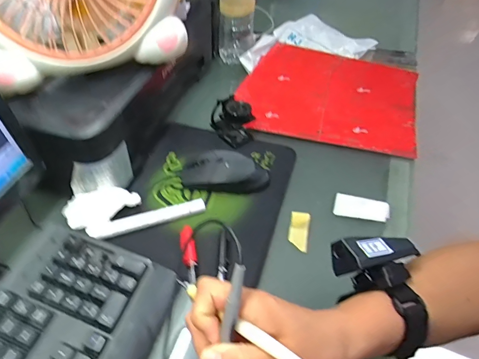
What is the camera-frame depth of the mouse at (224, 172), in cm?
46.6
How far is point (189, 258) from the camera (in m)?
0.38
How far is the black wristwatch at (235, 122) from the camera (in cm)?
52.2
